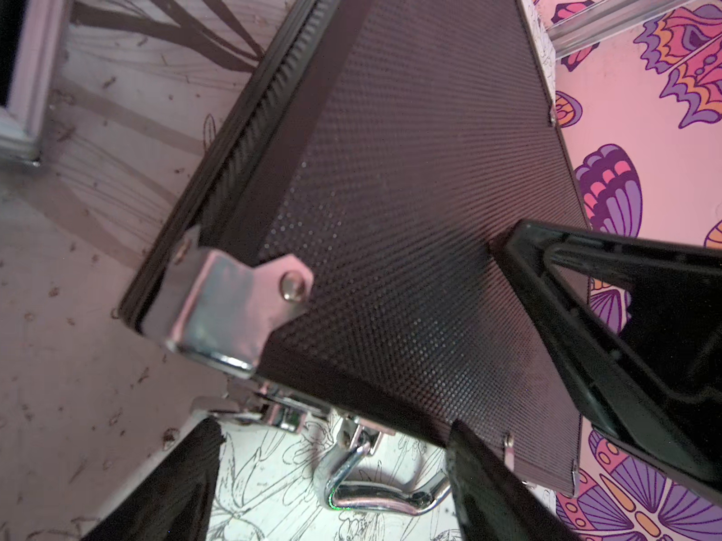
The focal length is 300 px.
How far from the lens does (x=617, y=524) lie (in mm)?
424

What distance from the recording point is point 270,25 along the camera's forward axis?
0.12 m

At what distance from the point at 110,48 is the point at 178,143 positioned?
0.096 ft

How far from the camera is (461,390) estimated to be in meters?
0.11

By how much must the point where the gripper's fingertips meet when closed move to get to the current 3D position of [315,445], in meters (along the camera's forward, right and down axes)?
(0.044, -0.013, 0.026)

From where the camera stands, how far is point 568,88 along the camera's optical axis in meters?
0.51

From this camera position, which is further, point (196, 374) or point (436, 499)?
point (436, 499)

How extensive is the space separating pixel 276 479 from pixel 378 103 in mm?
136

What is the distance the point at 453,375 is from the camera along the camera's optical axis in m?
0.11

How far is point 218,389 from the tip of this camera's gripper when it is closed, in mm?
45

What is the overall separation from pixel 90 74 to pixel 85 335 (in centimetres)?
7.1

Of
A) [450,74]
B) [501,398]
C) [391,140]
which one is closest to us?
[391,140]

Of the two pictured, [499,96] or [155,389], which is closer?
[155,389]

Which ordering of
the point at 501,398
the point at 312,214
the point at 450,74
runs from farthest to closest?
1. the point at 501,398
2. the point at 450,74
3. the point at 312,214

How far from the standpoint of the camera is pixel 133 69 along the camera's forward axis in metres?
0.09

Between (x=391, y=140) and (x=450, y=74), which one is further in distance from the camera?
(x=450, y=74)

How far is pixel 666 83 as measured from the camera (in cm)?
43.5

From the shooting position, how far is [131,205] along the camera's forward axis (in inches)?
3.42

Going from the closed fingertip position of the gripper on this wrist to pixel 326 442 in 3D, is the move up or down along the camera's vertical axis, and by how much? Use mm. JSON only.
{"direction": "down", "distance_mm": 27}

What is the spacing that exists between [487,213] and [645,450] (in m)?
0.09

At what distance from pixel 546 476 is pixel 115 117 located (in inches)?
9.90

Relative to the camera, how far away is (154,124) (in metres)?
0.09

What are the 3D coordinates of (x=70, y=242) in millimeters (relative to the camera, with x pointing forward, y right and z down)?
(76, -80, -7)

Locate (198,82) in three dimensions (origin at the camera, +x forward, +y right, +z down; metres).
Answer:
(0.101, -0.058, -0.062)

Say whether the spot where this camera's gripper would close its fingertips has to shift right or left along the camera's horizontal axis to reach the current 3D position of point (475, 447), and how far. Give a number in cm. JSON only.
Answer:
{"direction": "right", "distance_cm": 3.8}

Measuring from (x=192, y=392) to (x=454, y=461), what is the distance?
8.6 centimetres

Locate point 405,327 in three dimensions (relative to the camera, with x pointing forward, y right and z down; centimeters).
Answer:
(8.5, 1.2, 1.5)
